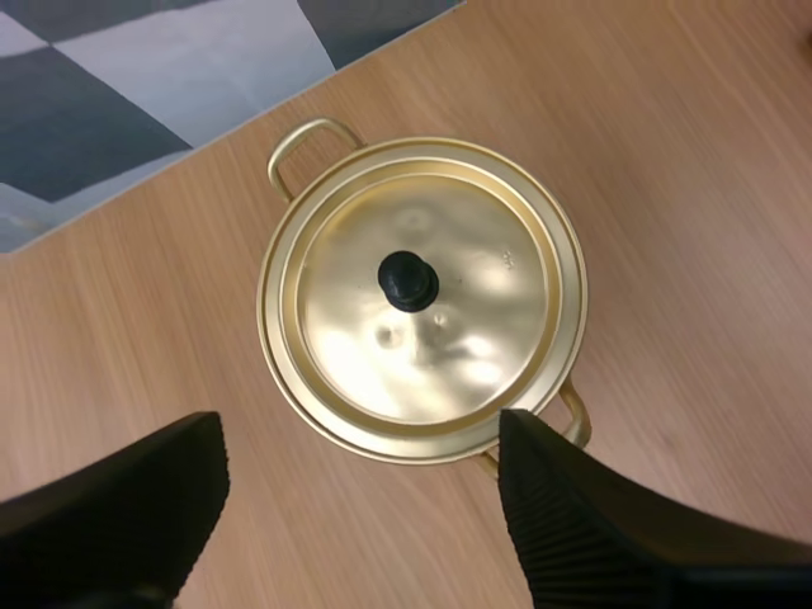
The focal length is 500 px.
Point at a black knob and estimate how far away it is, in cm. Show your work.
Position in the image: (407, 279)
Opposite edges: (385, 259), (429, 304)
Size in pixels = sqrt((429 - 385)^2 + (304 - 259)^2) = 63 px
True size ≈ 3.1 cm
Distance from the camera = focal length * true size / size in pixels = 500 * 3.1 / 63 = 24.6 cm
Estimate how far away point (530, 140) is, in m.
0.373
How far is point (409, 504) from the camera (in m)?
0.345
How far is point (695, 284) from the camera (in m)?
0.326
